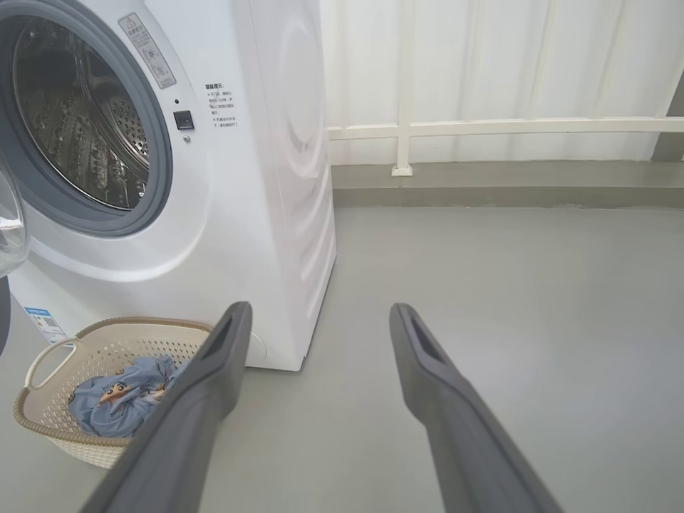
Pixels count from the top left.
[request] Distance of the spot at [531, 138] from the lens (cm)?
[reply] 137.8
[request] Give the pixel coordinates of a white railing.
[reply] [531, 126]
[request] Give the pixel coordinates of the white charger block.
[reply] Can't see any white charger block.
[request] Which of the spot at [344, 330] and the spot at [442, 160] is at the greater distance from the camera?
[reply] spot at [442, 160]
